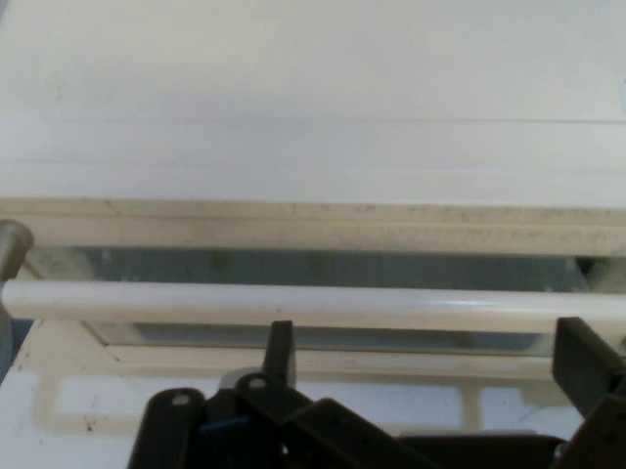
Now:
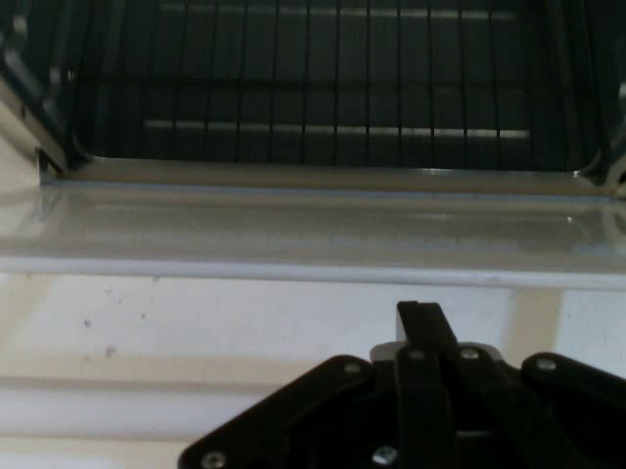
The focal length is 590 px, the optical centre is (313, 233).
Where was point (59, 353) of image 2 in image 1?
out of view
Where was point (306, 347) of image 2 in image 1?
out of view
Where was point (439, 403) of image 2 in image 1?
on the gripper
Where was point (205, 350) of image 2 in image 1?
out of view
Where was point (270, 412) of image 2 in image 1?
on the gripper
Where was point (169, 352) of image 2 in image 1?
out of view
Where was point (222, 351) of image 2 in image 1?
out of view
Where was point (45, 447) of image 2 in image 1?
out of view
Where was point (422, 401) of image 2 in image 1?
on the gripper
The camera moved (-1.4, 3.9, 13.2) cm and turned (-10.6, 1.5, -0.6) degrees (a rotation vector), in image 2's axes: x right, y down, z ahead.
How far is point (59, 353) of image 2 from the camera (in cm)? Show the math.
Same point in image 1: out of view, so can't triangulate
Depth ~ 43.6 cm
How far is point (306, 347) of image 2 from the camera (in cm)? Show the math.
Same point in image 1: out of view, so can't triangulate
Depth ~ 43.1 cm
